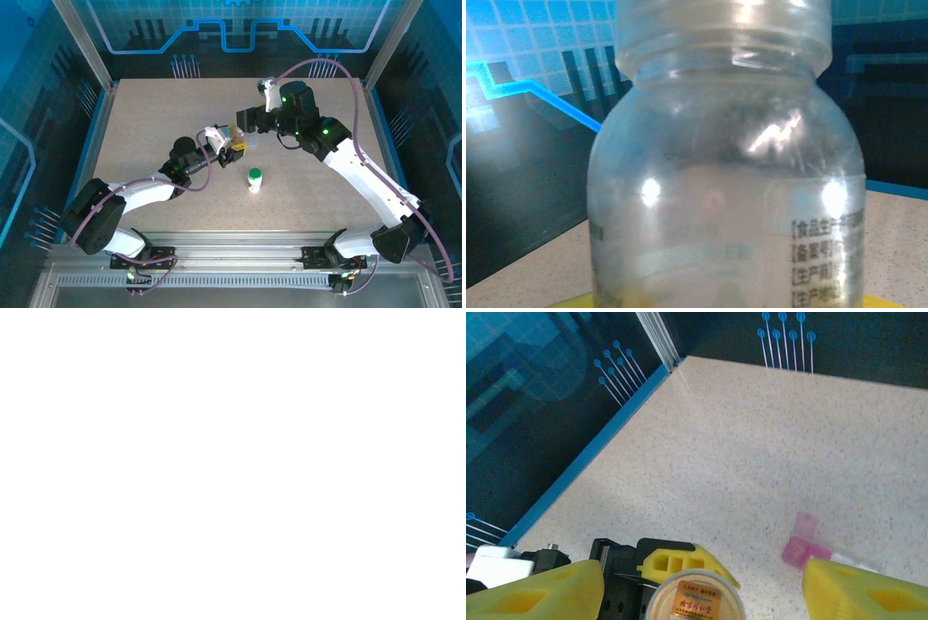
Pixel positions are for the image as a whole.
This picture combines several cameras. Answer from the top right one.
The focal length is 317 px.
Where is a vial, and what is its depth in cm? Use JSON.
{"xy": [725, 202], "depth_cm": 4.7}
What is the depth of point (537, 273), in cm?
47.1
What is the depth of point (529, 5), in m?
0.46
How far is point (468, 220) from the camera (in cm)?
44.2
